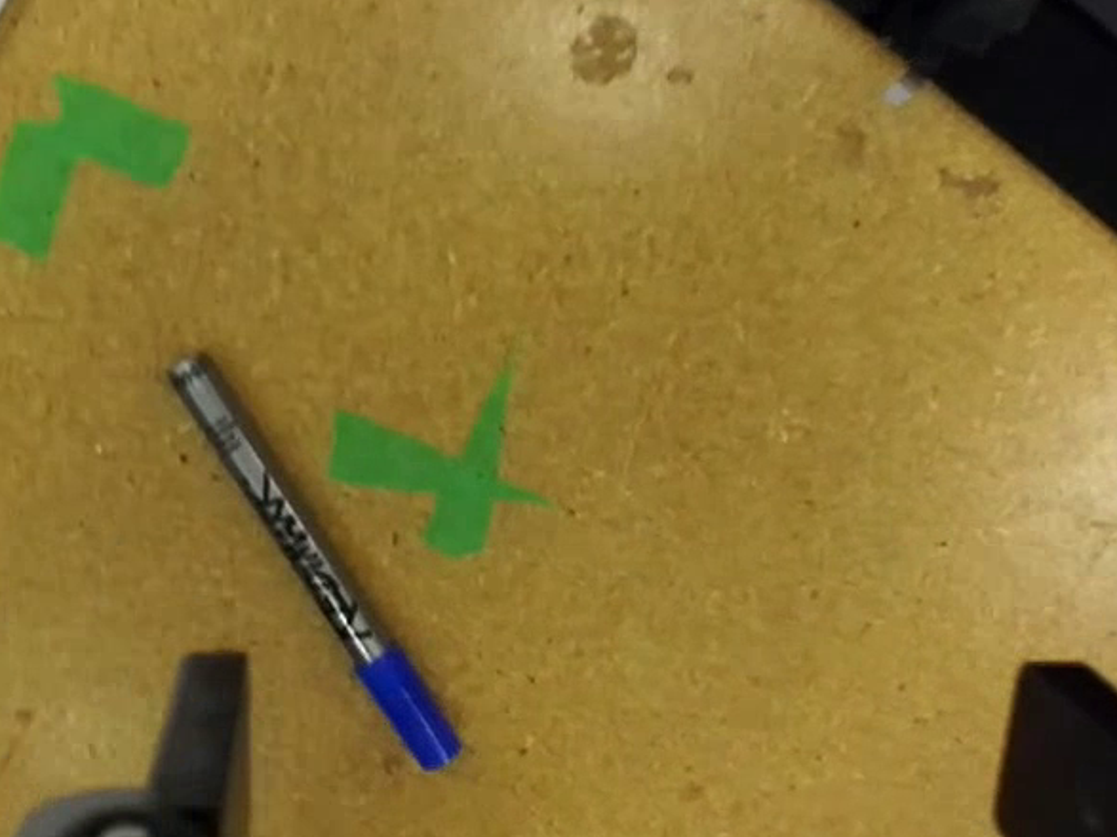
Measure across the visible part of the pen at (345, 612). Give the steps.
Physical span ≈ 16.1 cm
Endpoints: (178, 361), (446, 763)
Apparent span = sqrt((446 - 178)^2 + (763 - 361)^2) = 483 px
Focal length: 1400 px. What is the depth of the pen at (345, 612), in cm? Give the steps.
Depth = focal length * physical span / apparent span = 1400 * 16.1 / 483 = 46.7 cm
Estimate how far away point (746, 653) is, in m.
0.474
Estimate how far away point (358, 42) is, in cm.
42.9
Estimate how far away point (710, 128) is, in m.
0.429
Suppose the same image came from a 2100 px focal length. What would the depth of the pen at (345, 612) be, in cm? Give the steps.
Depth = focal length * physical span / apparent span = 2100 * 16.1 / 483 = 70.0 cm
